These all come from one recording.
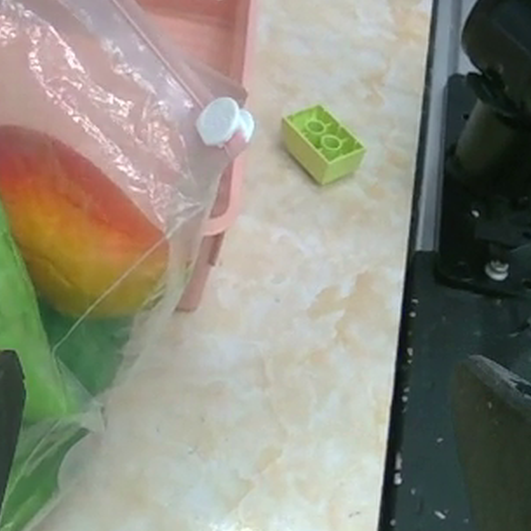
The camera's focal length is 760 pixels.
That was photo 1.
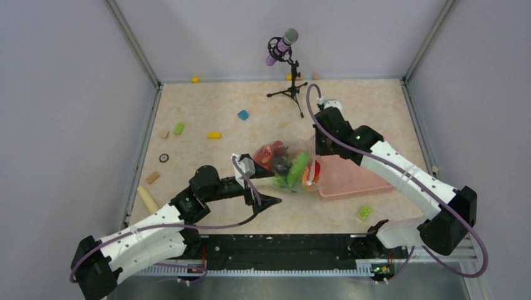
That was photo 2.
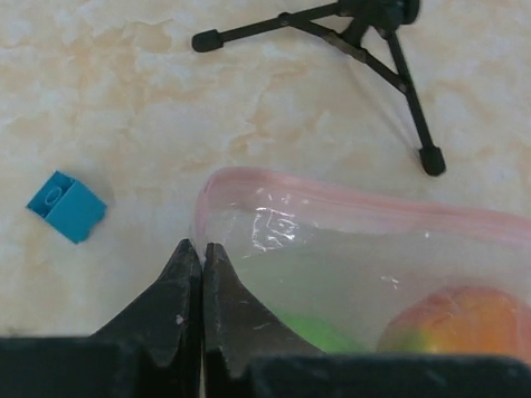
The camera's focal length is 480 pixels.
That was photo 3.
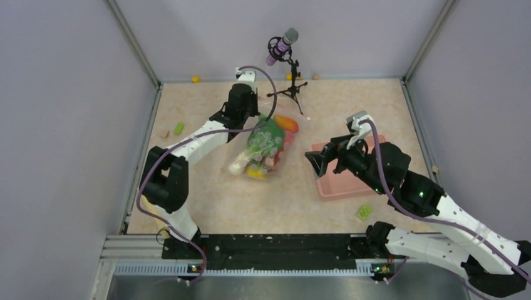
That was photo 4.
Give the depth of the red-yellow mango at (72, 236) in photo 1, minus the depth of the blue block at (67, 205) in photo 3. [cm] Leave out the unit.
-4.2
